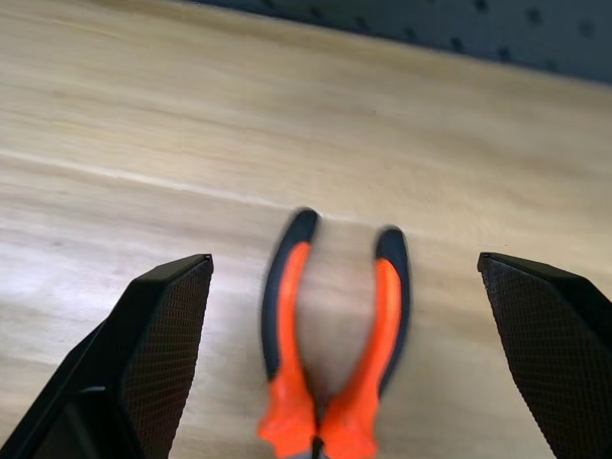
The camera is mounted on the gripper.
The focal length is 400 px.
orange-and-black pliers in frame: Y
